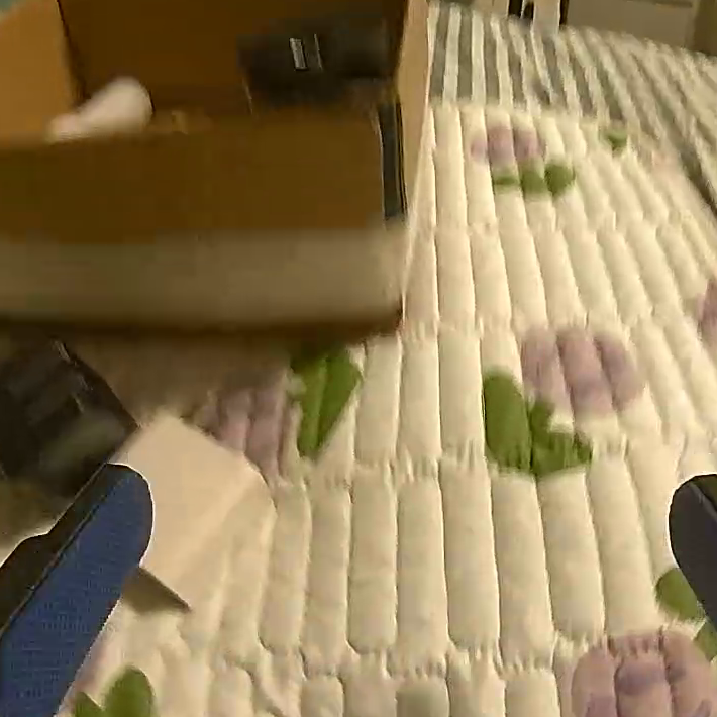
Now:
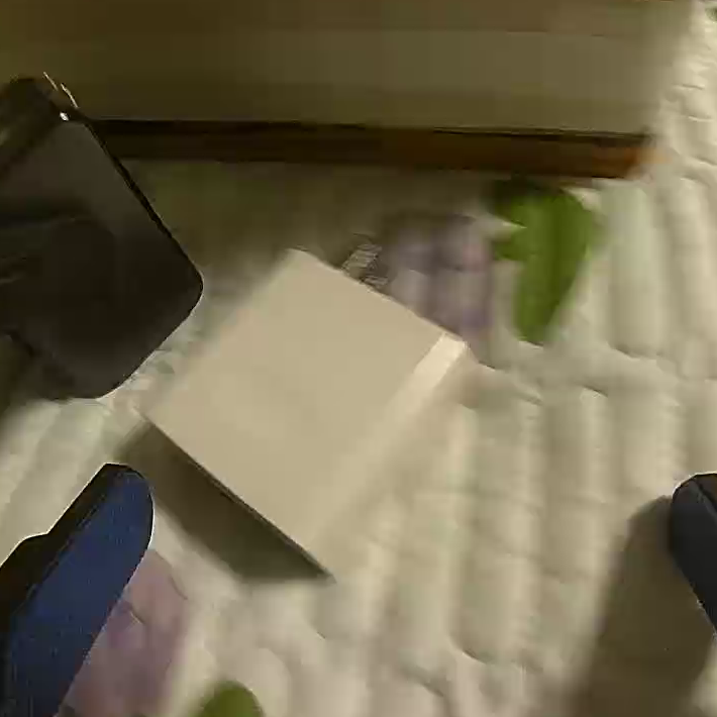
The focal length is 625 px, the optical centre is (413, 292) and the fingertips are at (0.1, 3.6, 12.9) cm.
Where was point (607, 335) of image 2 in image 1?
[355, 452]
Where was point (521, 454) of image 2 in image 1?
[305, 528]
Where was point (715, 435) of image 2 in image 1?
[423, 512]
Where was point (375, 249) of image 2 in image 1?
[217, 401]
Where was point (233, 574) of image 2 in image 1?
[135, 606]
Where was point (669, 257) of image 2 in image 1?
[403, 395]
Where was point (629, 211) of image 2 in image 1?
[384, 361]
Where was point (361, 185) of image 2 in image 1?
[211, 356]
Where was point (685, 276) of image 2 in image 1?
[410, 409]
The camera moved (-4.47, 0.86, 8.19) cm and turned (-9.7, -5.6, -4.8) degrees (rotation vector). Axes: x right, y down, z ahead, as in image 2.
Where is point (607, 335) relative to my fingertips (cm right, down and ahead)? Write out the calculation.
Match in image 1: (355, 452)
Lens distortion: small
With the camera's turn undone = (355, 452) rotated by (9.7, 5.6, 4.8) degrees = (409, 340)
Shift in x = 409 - 607 = -198 px
Pixels from centre = 409 - 413 = -4 px
Depth = (focal length * move right - pixels from centre * move ahead) / shift = (625 * (-4.47) - (-4) * 8.19) / (-198) = (-2793.75 - (-32.76)) / (-198) = -2760.99 / (-198) = 13.9 cm
Right of the camera ≈ 4.5 cm
Down from the camera ≈ 1.0 cm
From the fingertips = (right, down, depth) - fingertips = (4.5, 1.0, 13.9) - (0.1, 3.6, 12.9) = (4.4, -2.6, 1.0) cm
Between the fingers? no
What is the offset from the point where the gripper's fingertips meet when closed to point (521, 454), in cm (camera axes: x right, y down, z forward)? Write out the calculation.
Match in image 1: (305, 528)
Lens distortion: too large to triangulate
Estimated depth ≈ 12.3 cm
Right of the camera = (x - centre x) * depth / focal length = (521 - 413) * 12.3 / 625 = 2.1 cm
Down from the camera = (y - centre y) * depth / focal length = (454 - 292) * 12.3 / 625 = 3.2 cm
From the fingertips = (right, down, depth) - fingertips = (2.1, 3.2, 12.3) - (0.1, 3.6, 12.9) = (2.0, -0.4, -0.6) cm
Between the fingers? maybe
